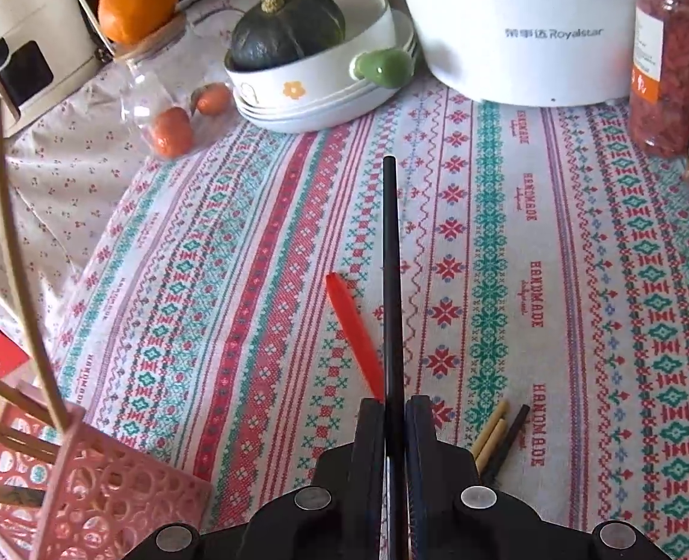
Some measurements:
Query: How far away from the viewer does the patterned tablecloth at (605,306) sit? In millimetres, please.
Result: approx. 204 millimetres
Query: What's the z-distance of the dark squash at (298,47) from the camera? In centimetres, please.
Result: approx. 32 centimetres
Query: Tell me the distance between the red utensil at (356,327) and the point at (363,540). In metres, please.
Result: approx. 0.18 metres
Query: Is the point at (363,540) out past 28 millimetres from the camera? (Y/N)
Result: Y
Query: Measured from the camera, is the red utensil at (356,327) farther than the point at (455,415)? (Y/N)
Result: Y
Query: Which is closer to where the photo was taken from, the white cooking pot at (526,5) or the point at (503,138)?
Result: the white cooking pot at (526,5)
